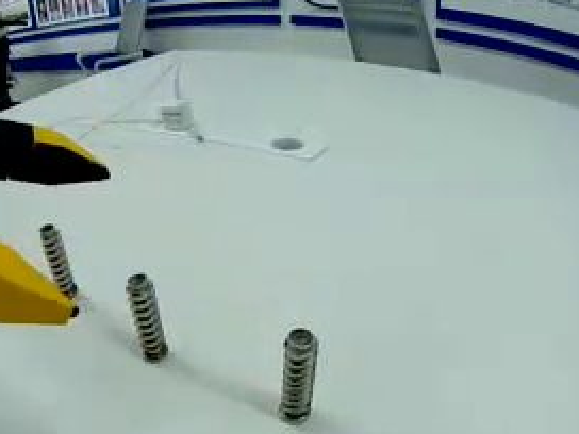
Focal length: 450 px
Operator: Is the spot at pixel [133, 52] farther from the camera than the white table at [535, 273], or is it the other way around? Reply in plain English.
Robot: It would be the spot at pixel [133, 52].
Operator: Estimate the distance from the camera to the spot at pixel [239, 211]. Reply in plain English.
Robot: It's about 41.0 cm away.
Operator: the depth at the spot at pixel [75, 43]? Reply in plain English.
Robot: 312.1 cm or so.
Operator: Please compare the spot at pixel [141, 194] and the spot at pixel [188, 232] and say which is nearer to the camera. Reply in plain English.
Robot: The spot at pixel [188, 232] is closest.
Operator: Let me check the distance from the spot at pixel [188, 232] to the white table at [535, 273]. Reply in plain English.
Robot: I'd say 29.8 cm.
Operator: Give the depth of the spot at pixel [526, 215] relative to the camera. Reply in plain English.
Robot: Looks like 41.1 cm.
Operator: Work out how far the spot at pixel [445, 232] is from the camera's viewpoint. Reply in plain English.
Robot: I'd estimate 38.1 cm.
